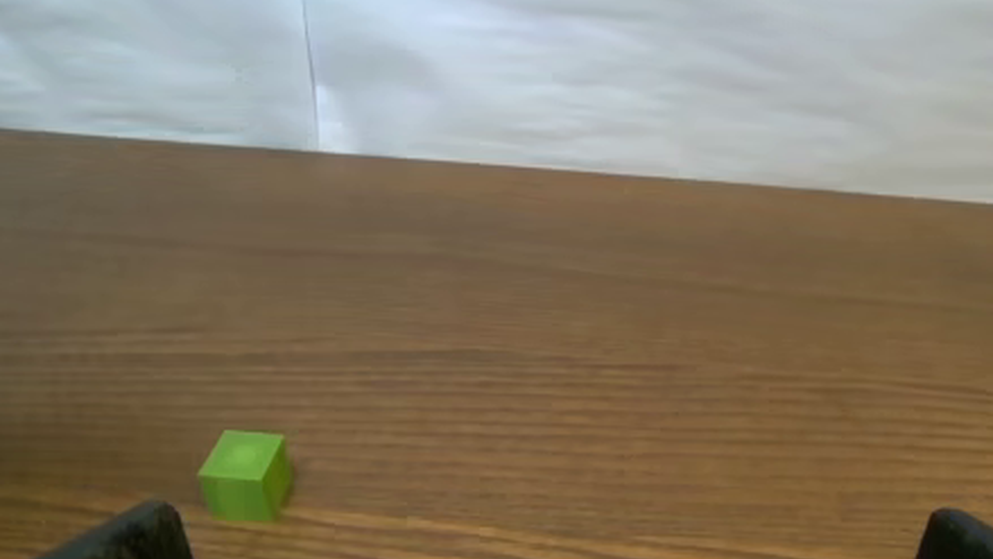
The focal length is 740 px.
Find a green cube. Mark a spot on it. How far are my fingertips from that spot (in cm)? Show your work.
Where the fingertips would meet: pixel (550, 547), depth ≈ 9.9 cm
Green cube: pixel (247, 467), depth ≈ 30.5 cm
Forward = object depth − fingertip depth = 30.5 − 9.9 = 20.6 cm
Right of the fingertips ≈ -12.4 cm
Down from the fingertips ≈ 3.0 cm
Straight-line distance = √(forward² + right² + down²) = √(20.6² + (-12.4)² + 3.0²) = 24.2 cm
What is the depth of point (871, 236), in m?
0.562
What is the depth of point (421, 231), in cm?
52.9
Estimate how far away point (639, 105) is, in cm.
60.0
